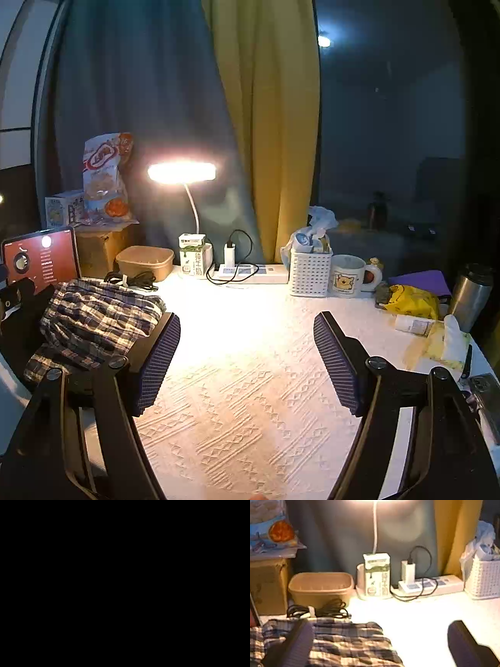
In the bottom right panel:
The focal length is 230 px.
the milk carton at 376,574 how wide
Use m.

0.067

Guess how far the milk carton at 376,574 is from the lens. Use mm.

579

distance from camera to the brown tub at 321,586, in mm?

580

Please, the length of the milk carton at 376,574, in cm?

11.8

